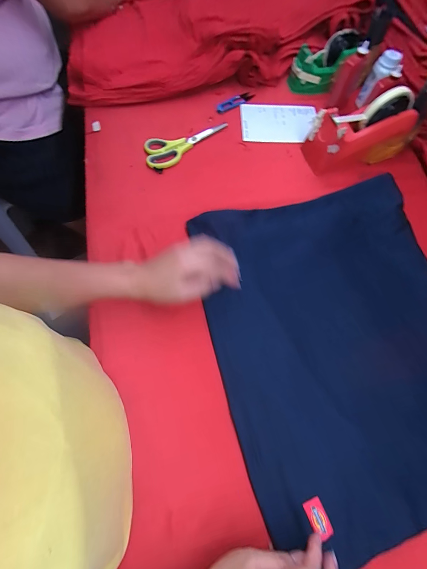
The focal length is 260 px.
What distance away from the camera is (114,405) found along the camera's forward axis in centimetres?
31.3

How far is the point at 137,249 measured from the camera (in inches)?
17.86

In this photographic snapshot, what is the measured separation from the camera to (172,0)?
2.203 feet

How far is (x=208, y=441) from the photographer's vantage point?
0.364 m

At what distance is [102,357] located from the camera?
383 millimetres

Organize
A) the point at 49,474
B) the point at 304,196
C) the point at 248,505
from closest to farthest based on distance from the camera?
the point at 49,474 → the point at 248,505 → the point at 304,196

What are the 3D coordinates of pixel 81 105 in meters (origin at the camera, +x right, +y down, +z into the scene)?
(-0.270, -0.366, 0.541)

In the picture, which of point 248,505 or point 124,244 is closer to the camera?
point 248,505

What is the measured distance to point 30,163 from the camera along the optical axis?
2.034 ft

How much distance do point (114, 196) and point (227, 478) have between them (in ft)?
1.572

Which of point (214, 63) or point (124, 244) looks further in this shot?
point (214, 63)

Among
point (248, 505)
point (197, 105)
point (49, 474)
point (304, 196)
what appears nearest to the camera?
point (49, 474)

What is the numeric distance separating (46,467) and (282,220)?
0.434 m

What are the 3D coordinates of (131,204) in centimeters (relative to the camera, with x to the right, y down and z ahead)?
(-14.9, -14.4, 47.6)

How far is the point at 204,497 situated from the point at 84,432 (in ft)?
0.659

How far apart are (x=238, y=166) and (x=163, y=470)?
1.694ft

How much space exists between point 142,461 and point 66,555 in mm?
190

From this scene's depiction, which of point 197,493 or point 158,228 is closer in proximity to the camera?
point 197,493

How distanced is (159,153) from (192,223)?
6.80 inches

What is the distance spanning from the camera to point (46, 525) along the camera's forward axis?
6.57 inches

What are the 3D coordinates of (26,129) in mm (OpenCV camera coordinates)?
(-418, -348, 592)

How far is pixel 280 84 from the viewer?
59.8 cm

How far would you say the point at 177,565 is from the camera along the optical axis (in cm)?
29.6
